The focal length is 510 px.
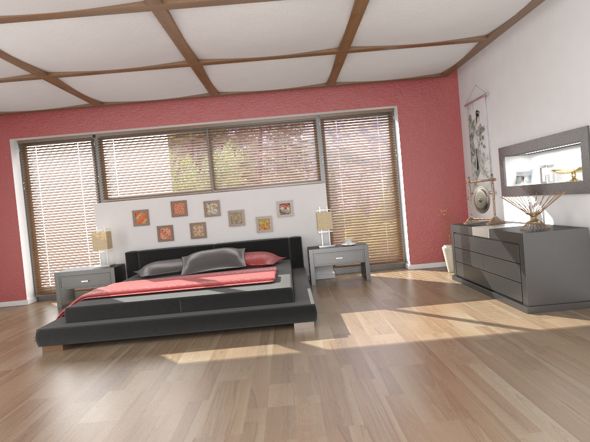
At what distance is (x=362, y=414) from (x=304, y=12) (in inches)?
109

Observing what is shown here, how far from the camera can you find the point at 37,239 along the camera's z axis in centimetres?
664

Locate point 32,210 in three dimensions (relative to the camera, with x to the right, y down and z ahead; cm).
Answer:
(-340, -14, 663)

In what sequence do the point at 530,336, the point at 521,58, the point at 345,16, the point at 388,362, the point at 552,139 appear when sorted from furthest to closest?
the point at 521,58, the point at 552,139, the point at 345,16, the point at 530,336, the point at 388,362

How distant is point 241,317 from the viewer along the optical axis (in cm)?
397

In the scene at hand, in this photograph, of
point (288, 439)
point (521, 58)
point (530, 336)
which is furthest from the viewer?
point (521, 58)

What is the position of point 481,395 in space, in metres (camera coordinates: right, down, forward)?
(0.88, 0.83, 2.42)

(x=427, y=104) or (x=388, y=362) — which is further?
(x=427, y=104)

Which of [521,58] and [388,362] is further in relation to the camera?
[521,58]

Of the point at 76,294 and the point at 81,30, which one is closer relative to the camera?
the point at 81,30

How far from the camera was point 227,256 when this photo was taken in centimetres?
565

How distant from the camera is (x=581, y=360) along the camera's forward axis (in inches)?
109

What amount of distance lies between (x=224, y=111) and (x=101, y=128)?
156 centimetres

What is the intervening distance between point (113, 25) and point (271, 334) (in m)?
2.53

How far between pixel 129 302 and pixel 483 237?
3148mm

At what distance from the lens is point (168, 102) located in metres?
6.43

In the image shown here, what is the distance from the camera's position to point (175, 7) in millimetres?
3411

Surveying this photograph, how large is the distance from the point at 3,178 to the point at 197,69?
3.23 metres

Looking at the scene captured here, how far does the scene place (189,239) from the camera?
6399mm

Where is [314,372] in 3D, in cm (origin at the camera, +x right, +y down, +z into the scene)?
(11, 88, 296)

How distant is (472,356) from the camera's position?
2.99 meters

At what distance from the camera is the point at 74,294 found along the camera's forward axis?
6336mm

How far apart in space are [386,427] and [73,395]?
5.99ft
